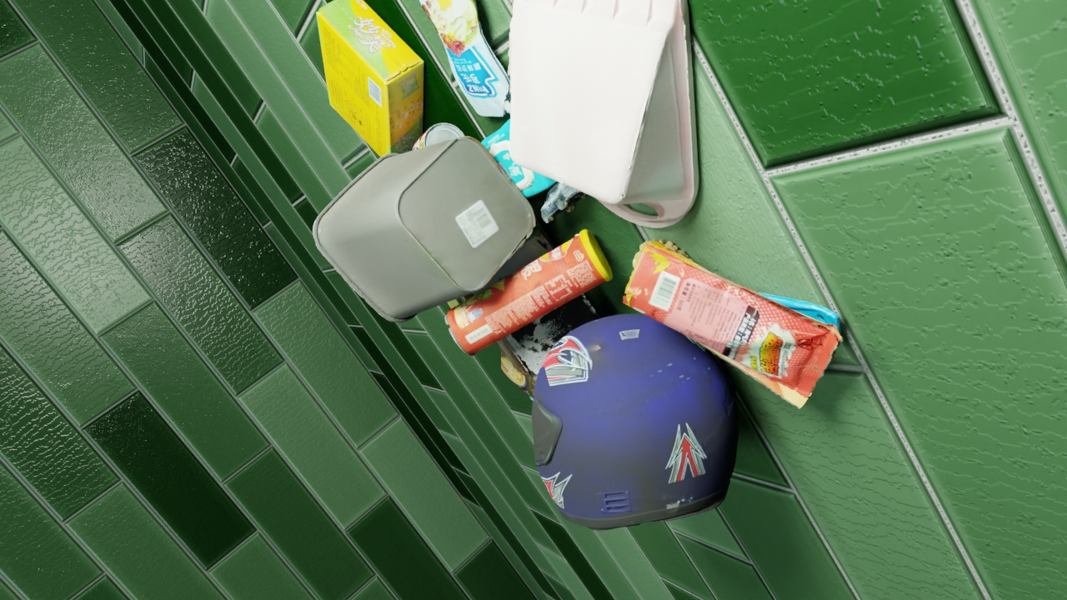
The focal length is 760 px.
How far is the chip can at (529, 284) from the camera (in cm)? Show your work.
Edge pixels: (452, 334), (603, 251)
Physical size parallel to the image plane ≈ 22.1 cm
Size in pixels = √((603 - 452)² + (334 - 251)²) = 172 px
Depth = focal length × physical size / size in pixels = 760 × 22.1 / 172 = 97.7 cm
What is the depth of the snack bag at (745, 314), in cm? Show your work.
Edge pixels: (632, 270), (824, 371)
Physical size parallel to the image plane ≈ 21.7 cm
Size in pixels = √((824 - 632)² + (371 - 270)²) = 217 px
Depth = focal length × physical size / size in pixels = 760 × 21.7 / 217 = 76.0 cm
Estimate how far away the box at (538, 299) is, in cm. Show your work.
Edge pixels: (453, 338), (602, 251)
Physical size parallel to the image plane ≈ 25.0 cm
Size in pixels = √((602 - 453)² + (338 - 251)²) = 173 px
Depth = focal length × physical size / size in pixels = 760 × 25.0 / 173 = 109.8 cm
